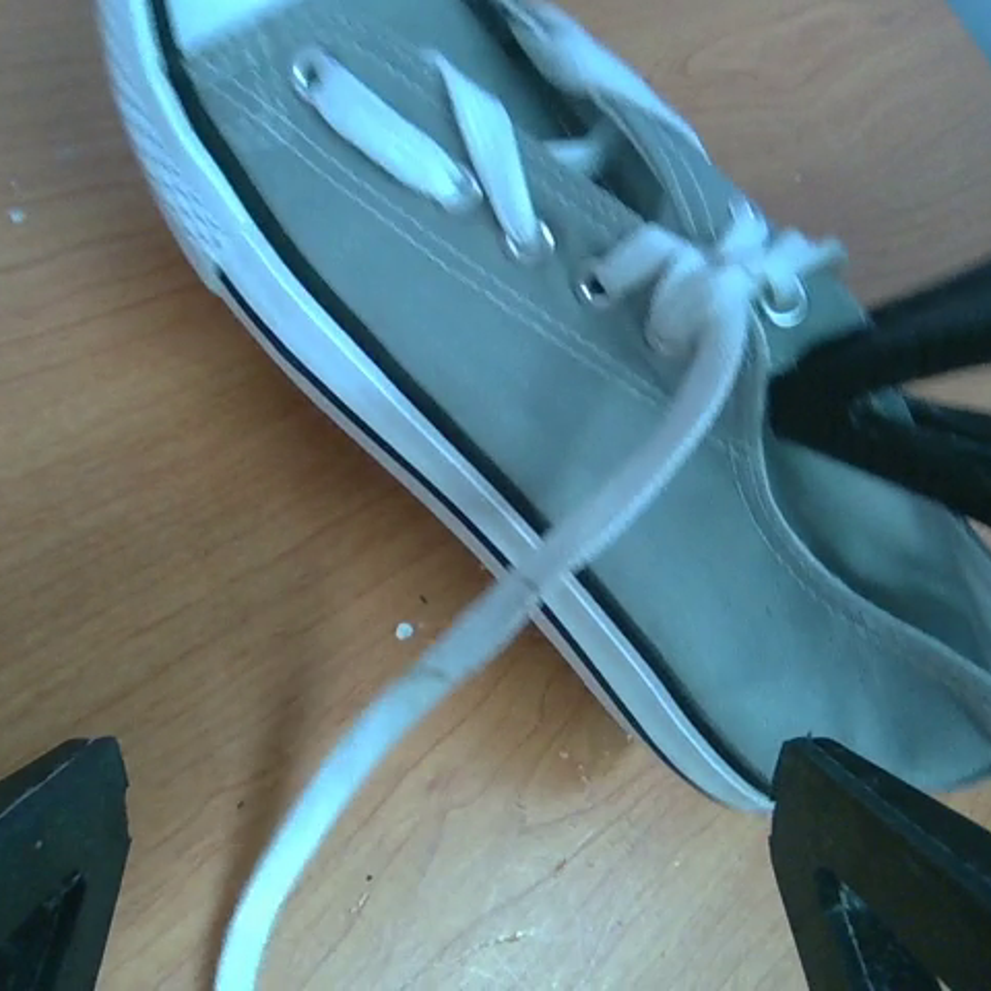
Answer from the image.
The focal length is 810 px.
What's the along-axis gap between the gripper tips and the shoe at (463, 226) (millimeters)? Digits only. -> 86
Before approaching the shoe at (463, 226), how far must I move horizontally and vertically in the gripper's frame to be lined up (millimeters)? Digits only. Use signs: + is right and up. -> [2, 54]
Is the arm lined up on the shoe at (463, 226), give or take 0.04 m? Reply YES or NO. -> NO
